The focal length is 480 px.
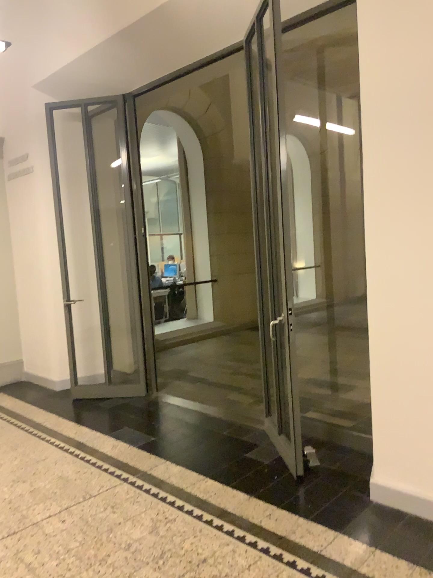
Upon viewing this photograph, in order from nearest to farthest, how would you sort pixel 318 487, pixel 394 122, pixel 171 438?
pixel 394 122 < pixel 318 487 < pixel 171 438

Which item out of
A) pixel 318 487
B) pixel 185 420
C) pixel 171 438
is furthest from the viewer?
pixel 185 420

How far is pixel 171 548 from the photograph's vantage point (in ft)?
8.01

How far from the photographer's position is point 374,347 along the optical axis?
8.90ft

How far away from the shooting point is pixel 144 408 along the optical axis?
15.0ft

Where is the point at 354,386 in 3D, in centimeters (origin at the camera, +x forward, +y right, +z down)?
(479, 139, 103)

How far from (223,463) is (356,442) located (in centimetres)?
99

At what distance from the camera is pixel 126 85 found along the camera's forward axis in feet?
15.7

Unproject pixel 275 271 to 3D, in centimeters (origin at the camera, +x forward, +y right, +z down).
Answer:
(306, 38, -7)

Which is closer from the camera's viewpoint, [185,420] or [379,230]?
[379,230]

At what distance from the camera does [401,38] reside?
8.07 feet

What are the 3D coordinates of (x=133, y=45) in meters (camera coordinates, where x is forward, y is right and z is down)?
(4.27, -0.73, -2.11)

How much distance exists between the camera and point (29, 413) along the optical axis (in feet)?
15.1

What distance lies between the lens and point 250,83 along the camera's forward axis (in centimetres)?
369

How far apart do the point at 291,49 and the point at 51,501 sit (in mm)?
3804

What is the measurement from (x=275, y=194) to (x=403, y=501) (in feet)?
6.27

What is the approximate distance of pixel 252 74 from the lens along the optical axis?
12.0 ft

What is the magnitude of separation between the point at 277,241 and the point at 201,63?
6.83 feet

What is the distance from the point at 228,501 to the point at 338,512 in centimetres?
64

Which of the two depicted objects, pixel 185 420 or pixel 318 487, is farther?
pixel 185 420

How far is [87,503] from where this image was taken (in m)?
2.92

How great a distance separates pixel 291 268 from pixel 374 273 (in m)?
0.57
